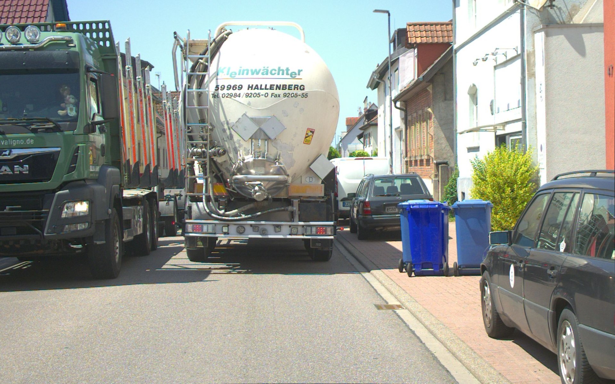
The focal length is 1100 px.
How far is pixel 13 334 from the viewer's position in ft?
34.4

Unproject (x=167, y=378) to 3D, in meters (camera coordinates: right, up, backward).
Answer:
(-1.02, -1.39, -8.08)

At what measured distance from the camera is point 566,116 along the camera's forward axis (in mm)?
21193

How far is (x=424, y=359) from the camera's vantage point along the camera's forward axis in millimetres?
8998

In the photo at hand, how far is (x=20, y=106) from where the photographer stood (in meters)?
16.8

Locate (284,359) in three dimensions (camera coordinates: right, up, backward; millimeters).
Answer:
(-167, -1382, -8883)

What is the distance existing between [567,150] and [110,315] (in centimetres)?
1210

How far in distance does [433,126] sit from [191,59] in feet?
78.1

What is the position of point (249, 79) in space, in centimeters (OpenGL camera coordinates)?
(-83, 159, -1622)

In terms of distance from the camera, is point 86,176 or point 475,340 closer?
point 475,340

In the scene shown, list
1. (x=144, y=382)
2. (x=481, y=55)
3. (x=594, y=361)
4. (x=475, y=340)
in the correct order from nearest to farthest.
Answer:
(x=594, y=361), (x=144, y=382), (x=475, y=340), (x=481, y=55)

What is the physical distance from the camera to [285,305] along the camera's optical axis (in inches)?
496

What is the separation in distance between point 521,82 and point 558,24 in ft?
8.73

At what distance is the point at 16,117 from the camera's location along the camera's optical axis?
16.4 m

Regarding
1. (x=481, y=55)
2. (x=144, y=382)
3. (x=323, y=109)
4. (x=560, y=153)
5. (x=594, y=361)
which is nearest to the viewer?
(x=594, y=361)

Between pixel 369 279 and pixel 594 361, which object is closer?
pixel 594 361

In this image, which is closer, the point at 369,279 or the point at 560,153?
the point at 369,279

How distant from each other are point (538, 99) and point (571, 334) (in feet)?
50.3

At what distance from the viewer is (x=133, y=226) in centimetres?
1697

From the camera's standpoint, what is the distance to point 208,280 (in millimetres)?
15420

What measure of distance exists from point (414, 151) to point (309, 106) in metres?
31.0

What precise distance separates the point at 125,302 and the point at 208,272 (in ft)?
12.2

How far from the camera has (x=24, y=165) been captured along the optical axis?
1505 centimetres
